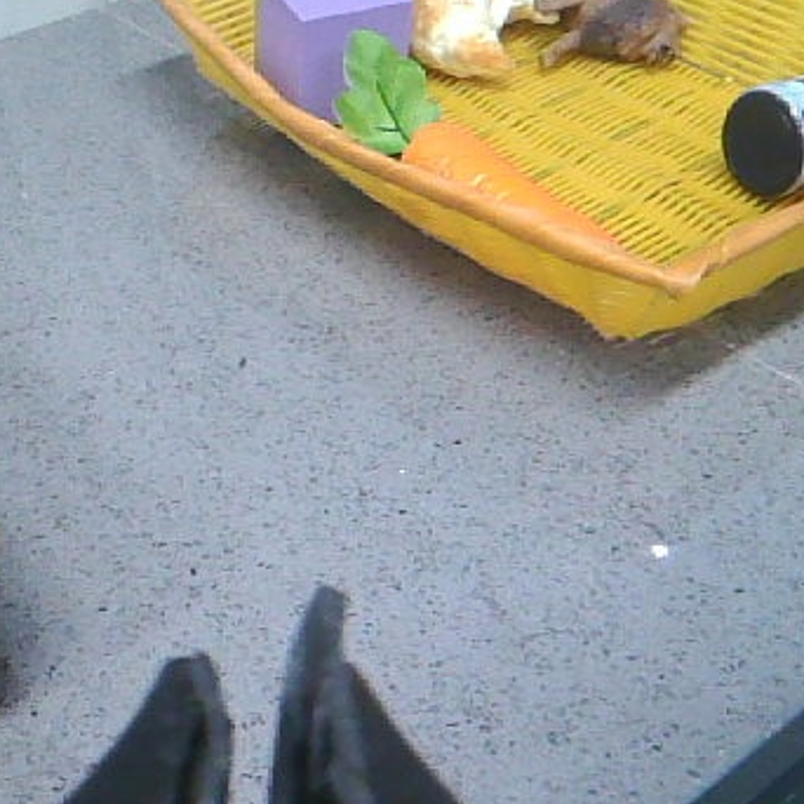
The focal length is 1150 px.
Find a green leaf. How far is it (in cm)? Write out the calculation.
Position in the image: (386, 106)
Edge pixels: (343, 66), (419, 126)
Span in the image = sqrt((419 - 343)^2 + (126 - 66)^2) = 97 px
Actual span ≈ 4.4 cm
Depth = focal length * actual span / span in the image = 1150 * 4.4 / 97 = 52.2 cm
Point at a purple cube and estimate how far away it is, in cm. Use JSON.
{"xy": [311, 8], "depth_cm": 55.1}
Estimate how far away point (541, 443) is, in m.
0.426
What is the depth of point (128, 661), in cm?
36.5
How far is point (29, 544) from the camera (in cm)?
40.6
